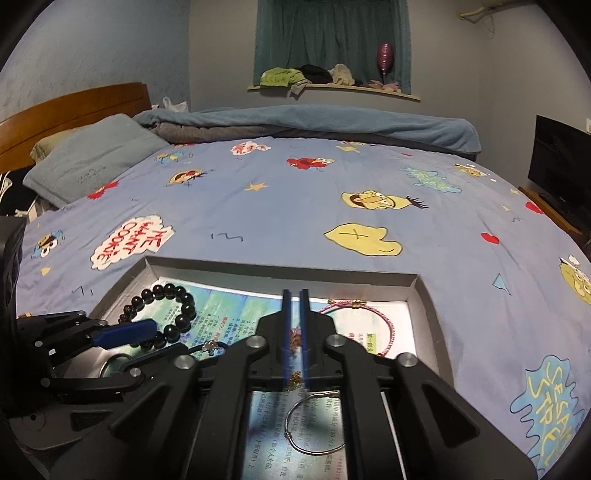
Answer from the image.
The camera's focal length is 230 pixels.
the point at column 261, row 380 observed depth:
6.4 cm.
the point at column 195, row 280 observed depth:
22.6 cm.
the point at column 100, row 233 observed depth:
33.3 cm.
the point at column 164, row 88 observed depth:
142.3 cm.
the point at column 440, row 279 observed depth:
21.3 cm.
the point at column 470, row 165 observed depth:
64.2 cm.
